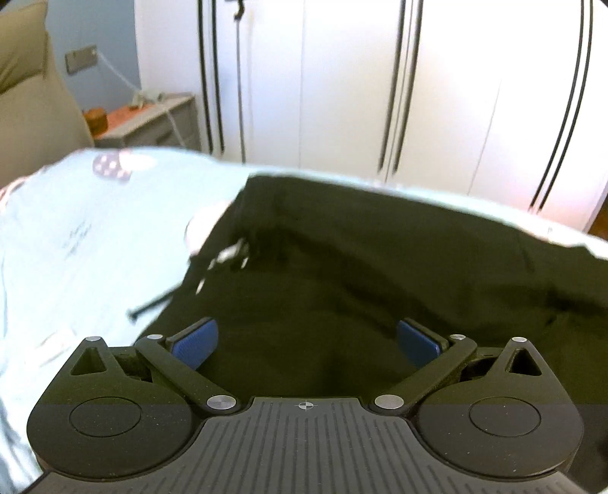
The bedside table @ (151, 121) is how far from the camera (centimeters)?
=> 82.3 cm.
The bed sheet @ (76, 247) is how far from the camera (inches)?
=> 13.5 in.
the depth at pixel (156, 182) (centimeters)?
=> 45.6 cm.
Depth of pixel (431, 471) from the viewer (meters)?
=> 0.038 m.
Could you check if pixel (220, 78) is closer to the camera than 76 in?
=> Yep.
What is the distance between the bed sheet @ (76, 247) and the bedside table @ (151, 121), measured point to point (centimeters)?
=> 68.8 cm.
